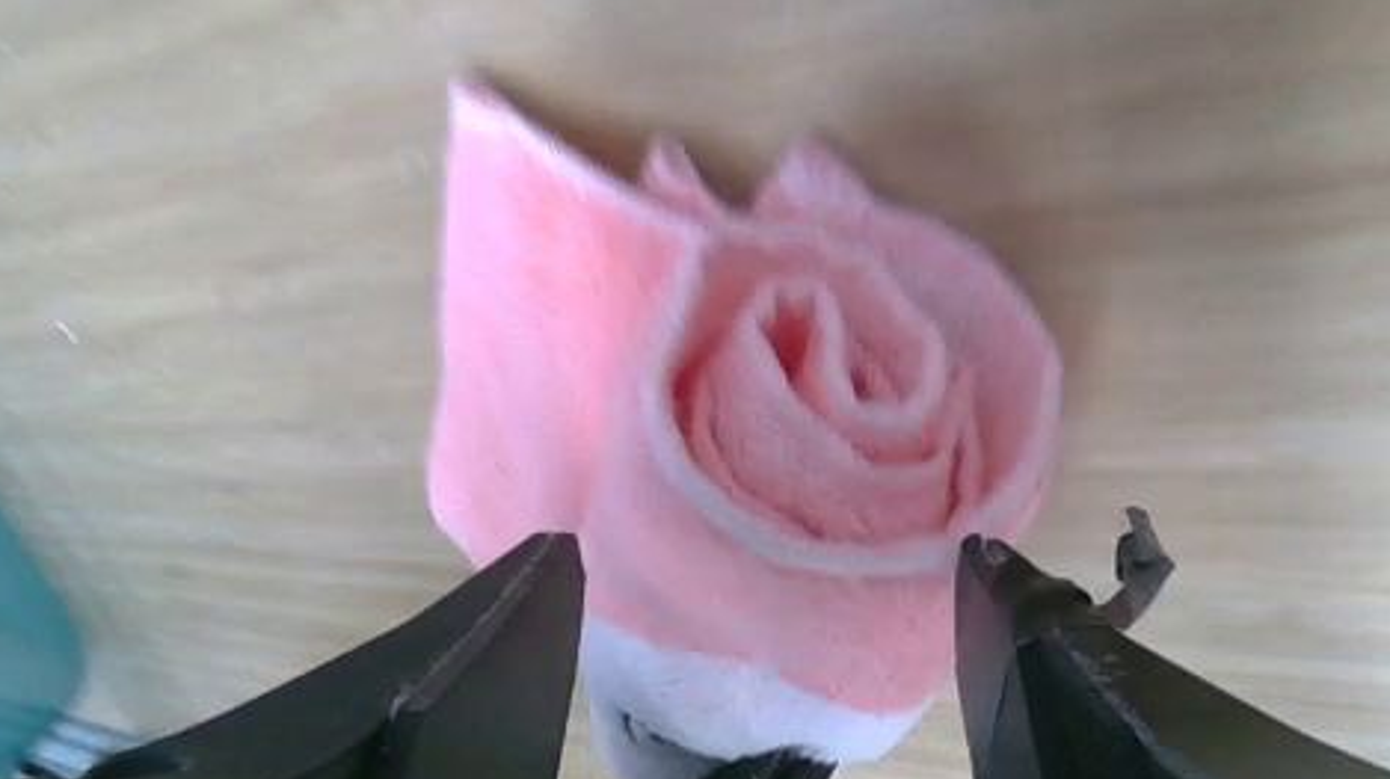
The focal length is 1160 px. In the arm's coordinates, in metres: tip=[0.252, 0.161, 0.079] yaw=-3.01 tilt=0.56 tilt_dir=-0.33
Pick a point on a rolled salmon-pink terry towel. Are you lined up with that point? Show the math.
Rolled salmon-pink terry towel: at (825, 416)
Where the gripper would land: (914, 375)
Error right in the picture ≈ -0.011 m
Error up in the picture ≈ -0.005 m
Picture right, in the arm's axes = (cos(yaw), sin(yaw)) = (cos(-3.01), sin(-3.01)) = (-0.991, -0.131)
Picture up, in the arm's axes = (-sin(yaw), cos(yaw)) = (0.131, -0.991)
Move = error right × picture right + error up × picture up = -0.011 × (-0.991, -0.131) + (-0.005) × (0.131, -0.991) = (0.010, 0.006) m
Target = tip + move = (0.252, 0.161) + (0.010, 0.006) = (0.262, 0.167) m
Distance to move = √(0.010² + 0.006²) = 0.012 m
Lined up (within 0.02 m)? 0.012 < 0.02, so yes
